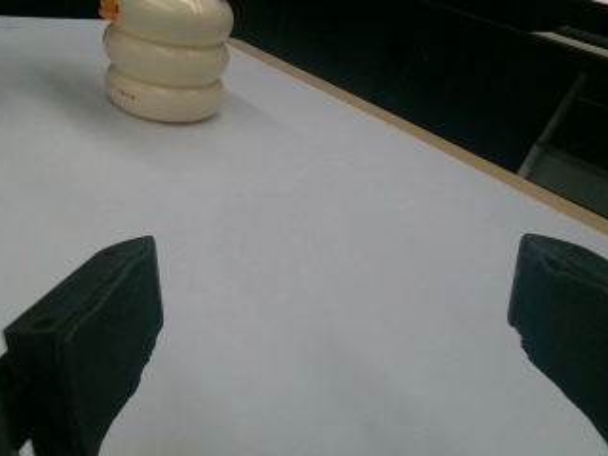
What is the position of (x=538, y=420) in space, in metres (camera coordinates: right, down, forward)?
(0.110, 0.091, 0.194)

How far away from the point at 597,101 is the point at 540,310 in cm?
169.4

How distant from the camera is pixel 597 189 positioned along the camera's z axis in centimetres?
149.5

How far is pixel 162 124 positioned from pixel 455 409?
0.995 ft

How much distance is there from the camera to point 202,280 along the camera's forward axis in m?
0.22

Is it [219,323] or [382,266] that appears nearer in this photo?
[219,323]

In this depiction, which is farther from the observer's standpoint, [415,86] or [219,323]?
[415,86]

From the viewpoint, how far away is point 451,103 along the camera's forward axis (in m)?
1.58

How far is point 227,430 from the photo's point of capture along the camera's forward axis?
15.8 cm

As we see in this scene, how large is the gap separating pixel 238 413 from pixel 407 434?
0.07 m

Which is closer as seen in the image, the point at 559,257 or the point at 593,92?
the point at 559,257

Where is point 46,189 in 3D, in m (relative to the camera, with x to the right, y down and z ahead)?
(-0.156, -0.024, 0.247)

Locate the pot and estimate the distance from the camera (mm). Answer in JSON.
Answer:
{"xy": [170, 67], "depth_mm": 323}

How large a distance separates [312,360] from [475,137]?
163.3 cm

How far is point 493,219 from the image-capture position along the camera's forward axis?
0.35 m

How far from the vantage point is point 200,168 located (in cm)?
30.9

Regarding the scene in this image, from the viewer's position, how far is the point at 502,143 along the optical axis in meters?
1.59

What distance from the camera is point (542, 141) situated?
59.76 inches
